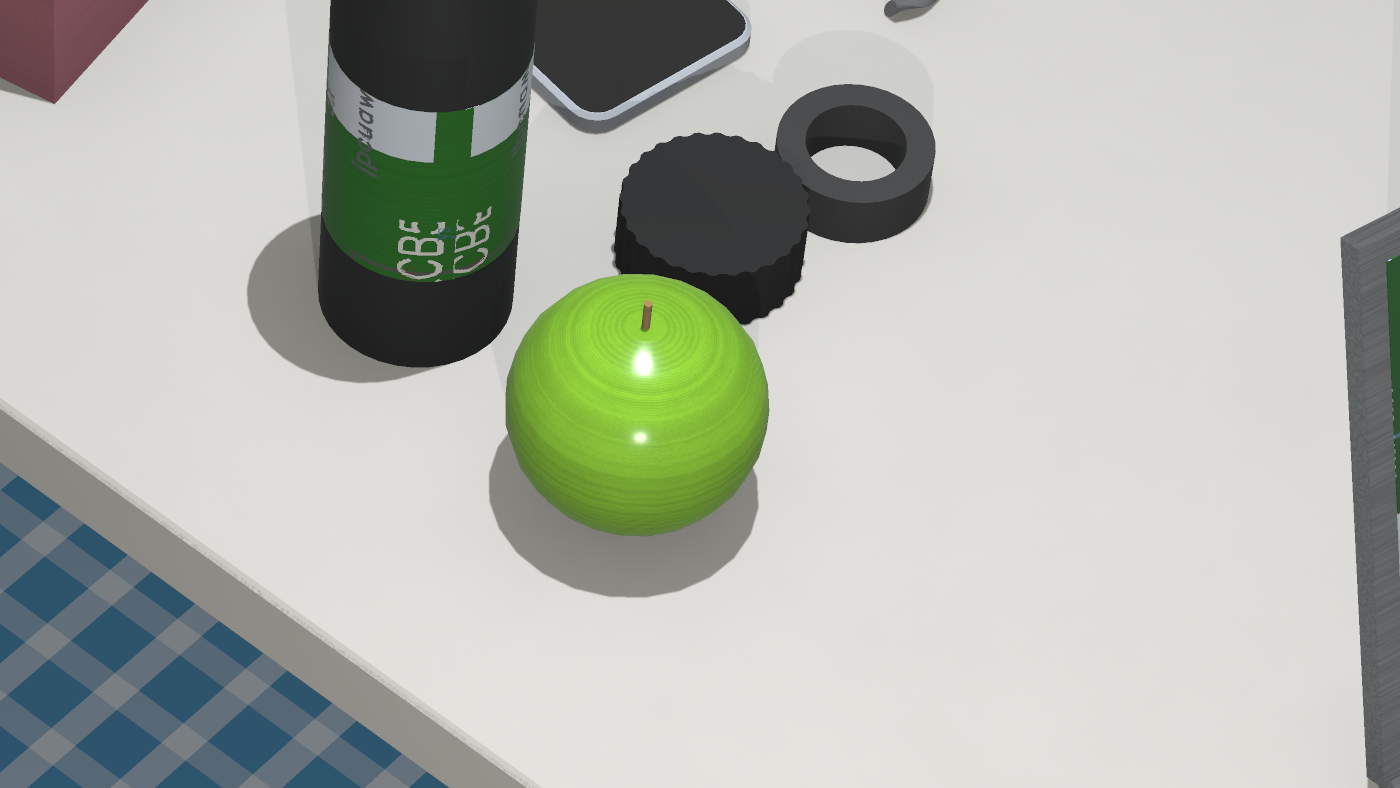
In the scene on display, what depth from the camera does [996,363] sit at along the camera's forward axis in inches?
69.75

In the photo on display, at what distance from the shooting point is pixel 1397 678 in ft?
5.406

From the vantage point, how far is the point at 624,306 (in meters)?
1.681

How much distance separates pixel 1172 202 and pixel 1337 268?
0.056m

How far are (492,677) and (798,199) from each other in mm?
194

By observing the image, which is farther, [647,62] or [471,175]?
[647,62]

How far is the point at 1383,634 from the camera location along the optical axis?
1635mm

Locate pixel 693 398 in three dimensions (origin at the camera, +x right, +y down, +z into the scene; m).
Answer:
(-0.002, 0.001, 1.668)

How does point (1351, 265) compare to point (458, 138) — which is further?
point (458, 138)

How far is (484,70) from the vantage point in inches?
65.21

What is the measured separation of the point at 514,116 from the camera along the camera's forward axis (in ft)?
5.530

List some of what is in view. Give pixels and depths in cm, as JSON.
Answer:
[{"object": "cap", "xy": [715, 221], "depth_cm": 176.7}]

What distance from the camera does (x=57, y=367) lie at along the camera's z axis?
174.1cm

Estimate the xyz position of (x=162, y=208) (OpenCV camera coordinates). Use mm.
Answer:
(-166, -57, 1785)

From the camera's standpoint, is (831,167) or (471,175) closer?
(471,175)

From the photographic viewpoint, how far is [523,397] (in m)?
1.682

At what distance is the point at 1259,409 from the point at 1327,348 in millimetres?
35

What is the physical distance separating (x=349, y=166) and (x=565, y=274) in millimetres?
109
